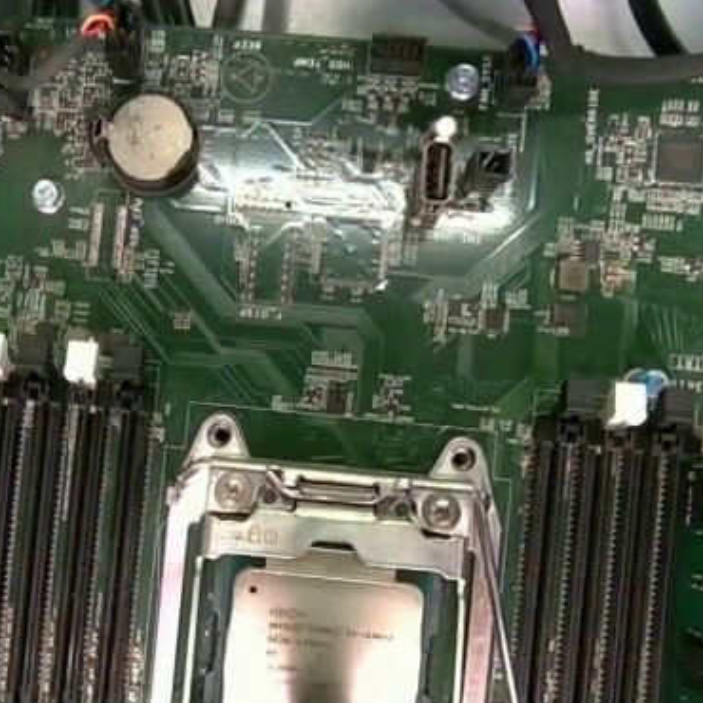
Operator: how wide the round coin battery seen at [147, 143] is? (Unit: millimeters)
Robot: I'd put it at 22 millimeters.
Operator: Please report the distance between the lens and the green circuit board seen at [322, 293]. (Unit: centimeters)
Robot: 17.4 centimeters.
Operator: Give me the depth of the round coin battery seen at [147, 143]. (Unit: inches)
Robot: Around 6.7 inches.
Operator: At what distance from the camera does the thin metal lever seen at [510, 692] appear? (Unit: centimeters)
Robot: It's 16.8 centimeters away.
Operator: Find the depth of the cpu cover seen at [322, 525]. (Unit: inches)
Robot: It's about 6.5 inches away.
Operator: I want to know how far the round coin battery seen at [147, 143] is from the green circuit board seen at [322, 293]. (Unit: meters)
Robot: About 0.052 meters.
